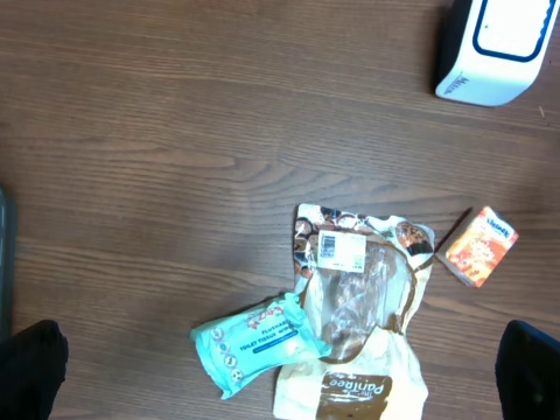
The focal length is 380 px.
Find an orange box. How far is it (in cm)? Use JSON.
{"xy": [471, 252], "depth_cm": 40.2}
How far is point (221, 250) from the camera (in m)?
0.41
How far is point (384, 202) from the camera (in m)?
0.43
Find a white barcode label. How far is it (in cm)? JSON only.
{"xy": [342, 251], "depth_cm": 39.8}
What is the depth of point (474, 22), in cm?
38.1
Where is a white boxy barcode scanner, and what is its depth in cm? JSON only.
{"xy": [495, 42], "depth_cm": 38.3}
